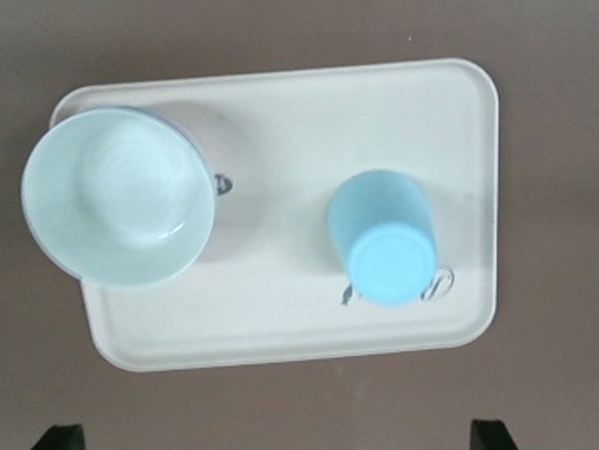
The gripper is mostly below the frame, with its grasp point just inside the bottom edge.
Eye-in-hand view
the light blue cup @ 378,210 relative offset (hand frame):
45 mm to the right / 27 mm up / 249 mm forward
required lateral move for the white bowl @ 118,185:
left
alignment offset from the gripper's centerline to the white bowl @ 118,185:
131 mm to the left / 39 mm up
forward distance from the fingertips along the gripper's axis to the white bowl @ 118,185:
287 mm
